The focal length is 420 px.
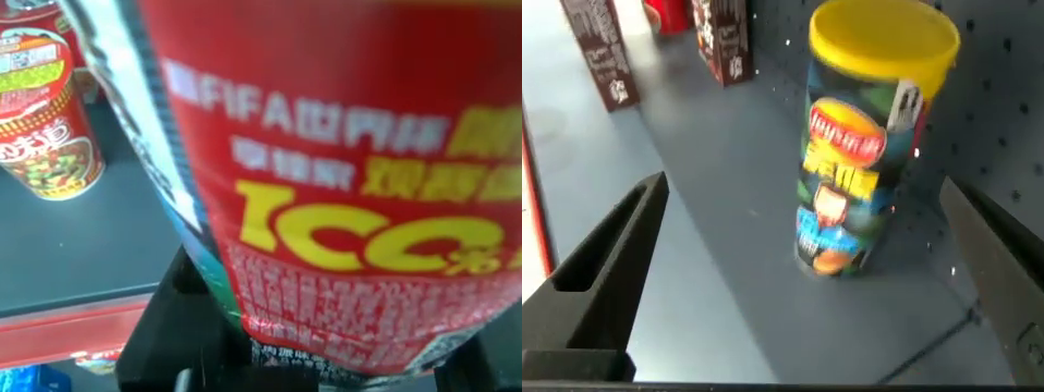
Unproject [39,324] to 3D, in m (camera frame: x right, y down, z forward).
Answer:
(-0.159, 0.092, 0.314)

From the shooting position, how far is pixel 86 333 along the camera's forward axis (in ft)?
1.057

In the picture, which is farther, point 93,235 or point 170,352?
point 93,235

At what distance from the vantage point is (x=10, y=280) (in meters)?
0.328

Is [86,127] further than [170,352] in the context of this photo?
Yes

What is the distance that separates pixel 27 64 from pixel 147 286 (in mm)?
181

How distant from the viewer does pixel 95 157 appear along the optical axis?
14.23 inches

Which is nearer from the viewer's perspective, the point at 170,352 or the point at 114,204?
the point at 170,352

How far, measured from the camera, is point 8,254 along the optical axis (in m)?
0.341

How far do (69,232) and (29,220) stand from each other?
0.038m

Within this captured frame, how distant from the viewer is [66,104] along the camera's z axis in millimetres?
304

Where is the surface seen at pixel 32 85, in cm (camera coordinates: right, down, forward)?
(-15.5, -7.5, 29.4)

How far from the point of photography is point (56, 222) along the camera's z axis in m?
0.355

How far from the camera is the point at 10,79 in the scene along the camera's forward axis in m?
0.298

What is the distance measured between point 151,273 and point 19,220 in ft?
0.416

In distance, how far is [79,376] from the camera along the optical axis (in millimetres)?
660

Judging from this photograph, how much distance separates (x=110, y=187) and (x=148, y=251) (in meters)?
0.077

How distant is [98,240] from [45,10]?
0.619 feet

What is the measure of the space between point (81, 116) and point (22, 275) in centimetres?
12.9

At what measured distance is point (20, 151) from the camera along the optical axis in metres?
0.307

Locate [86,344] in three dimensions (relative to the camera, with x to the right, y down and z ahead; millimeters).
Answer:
(-131, 112, 327)
